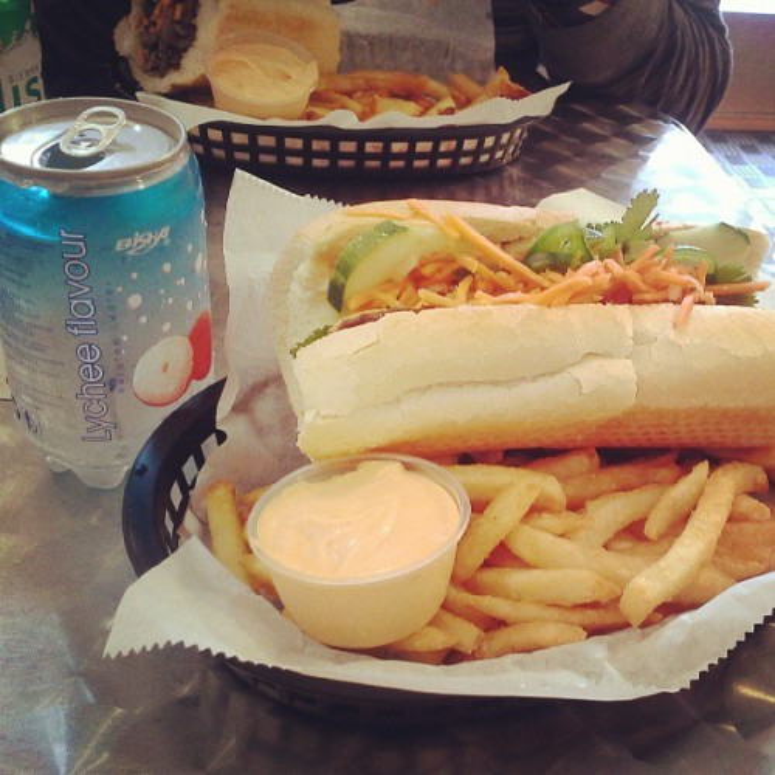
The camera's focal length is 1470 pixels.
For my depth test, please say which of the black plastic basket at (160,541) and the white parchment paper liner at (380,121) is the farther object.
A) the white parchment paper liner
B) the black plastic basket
A

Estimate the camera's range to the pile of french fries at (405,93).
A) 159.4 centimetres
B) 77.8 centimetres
B

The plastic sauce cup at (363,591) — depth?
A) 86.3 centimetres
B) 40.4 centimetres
B

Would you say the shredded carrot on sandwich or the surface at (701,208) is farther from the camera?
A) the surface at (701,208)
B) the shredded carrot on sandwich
A

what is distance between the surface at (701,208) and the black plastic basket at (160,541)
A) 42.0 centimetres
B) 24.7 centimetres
A

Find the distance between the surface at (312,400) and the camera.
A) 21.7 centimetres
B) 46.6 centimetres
B

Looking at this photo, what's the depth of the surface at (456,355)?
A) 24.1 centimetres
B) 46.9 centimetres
B

